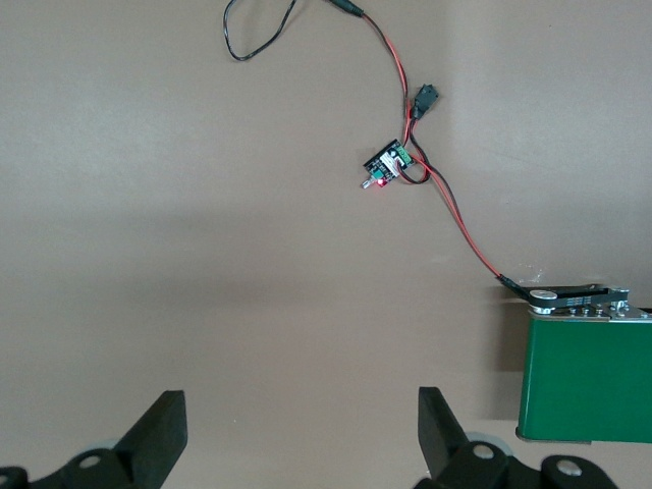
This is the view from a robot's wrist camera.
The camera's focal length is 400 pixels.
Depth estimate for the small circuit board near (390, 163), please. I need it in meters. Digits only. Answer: 0.464
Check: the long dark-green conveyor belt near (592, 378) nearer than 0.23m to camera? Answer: nope
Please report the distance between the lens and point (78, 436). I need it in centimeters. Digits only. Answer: 57.1
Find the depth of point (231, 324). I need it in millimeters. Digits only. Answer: 527
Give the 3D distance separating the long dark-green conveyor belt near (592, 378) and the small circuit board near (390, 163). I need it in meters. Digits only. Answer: 0.338
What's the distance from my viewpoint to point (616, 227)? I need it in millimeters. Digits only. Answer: 479
